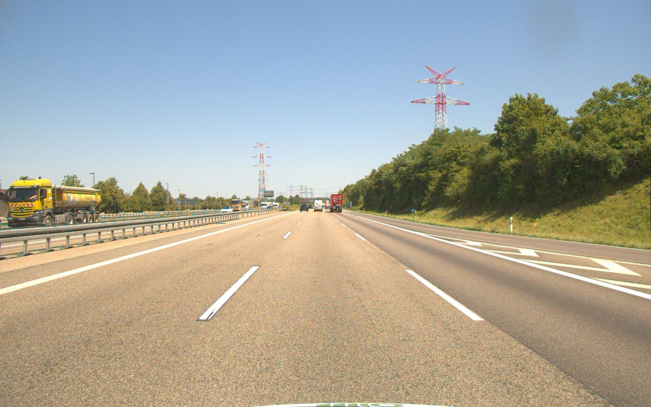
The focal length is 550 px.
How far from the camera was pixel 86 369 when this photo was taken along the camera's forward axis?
5.09m

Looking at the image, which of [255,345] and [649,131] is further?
[649,131]

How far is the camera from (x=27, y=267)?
12918mm

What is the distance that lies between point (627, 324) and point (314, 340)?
437 cm

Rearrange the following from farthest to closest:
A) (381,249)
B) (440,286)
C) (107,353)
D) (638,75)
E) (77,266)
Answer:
(638,75) > (381,249) > (77,266) > (440,286) > (107,353)

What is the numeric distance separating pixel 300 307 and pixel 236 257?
8.01 meters

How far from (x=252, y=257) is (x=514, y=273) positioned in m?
7.38

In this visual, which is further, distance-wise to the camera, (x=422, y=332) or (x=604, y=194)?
(x=604, y=194)

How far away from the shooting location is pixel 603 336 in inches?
266

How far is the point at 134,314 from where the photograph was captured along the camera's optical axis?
24.9 feet

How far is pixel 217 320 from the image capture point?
7317mm

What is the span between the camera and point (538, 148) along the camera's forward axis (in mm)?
41834

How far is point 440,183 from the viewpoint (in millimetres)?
69969

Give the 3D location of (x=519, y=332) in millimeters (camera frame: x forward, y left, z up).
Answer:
(6853, -2357, -1583)

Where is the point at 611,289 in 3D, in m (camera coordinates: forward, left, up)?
(10.62, -5.45, -1.65)

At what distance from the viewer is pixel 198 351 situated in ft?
18.9

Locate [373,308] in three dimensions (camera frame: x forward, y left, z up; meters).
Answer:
(8.27, -0.64, -1.56)

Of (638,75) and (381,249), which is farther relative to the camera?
(638,75)

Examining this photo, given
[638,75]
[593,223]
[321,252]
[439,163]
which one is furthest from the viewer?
[439,163]

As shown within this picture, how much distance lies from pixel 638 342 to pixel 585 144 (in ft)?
113

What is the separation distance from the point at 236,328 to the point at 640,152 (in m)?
34.2

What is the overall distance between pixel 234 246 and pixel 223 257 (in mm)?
4113

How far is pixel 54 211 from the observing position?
1656 inches
